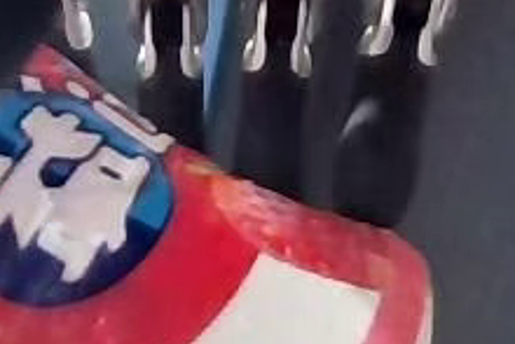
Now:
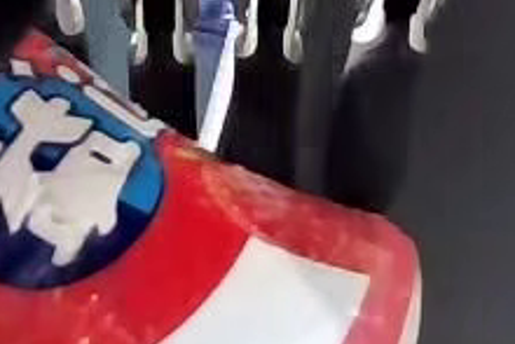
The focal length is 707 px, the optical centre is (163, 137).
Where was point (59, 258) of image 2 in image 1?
moved
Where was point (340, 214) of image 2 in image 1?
on the gripper
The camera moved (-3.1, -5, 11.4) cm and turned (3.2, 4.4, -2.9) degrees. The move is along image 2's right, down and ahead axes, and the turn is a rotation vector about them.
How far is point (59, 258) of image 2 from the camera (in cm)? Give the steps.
In image 1: it moved, so can't triangulate
Estimated depth ≈ 8.9 cm
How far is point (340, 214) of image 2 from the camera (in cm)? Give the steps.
In image 1: it moves with the camera, so can't triangulate
Estimated depth ≈ 10.1 cm
